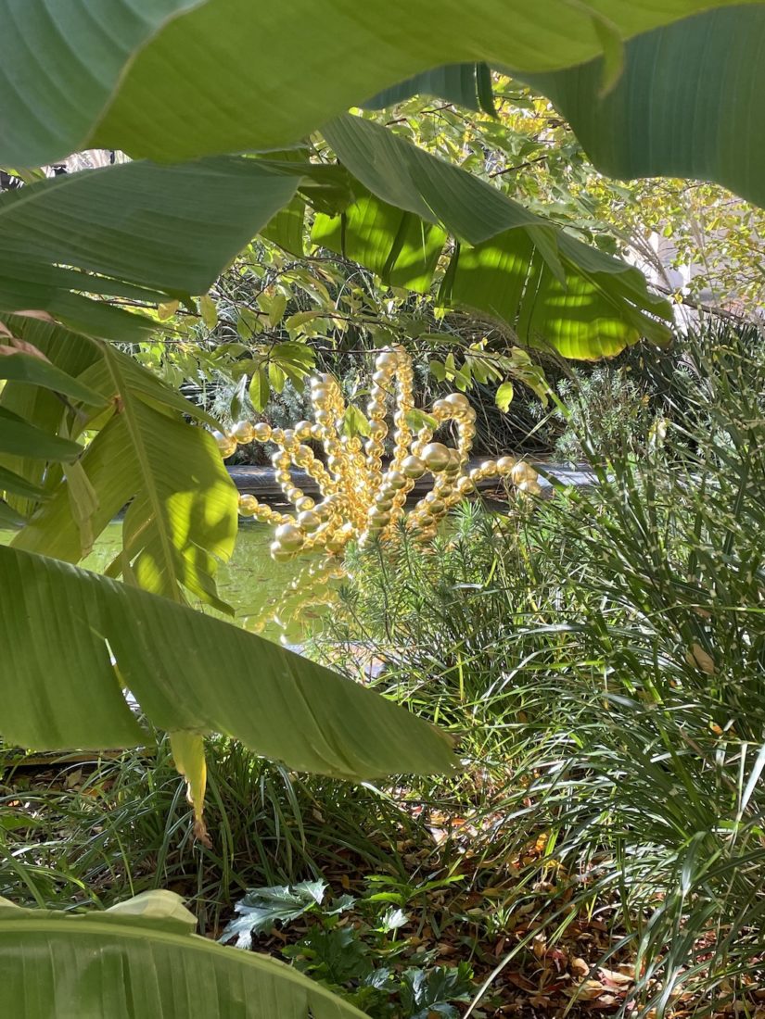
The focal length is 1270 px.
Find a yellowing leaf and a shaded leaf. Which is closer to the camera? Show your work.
Yellowing leaf: pixel (193, 775), depth ≈ 278.3 cm
Shaded leaf: pixel (272, 909), depth ≈ 312.5 cm
Comparison: 278.3 < 312.5
Closer to the camera: yellowing leaf
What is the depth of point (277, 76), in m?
1.428
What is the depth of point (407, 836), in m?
3.816
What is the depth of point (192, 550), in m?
2.876
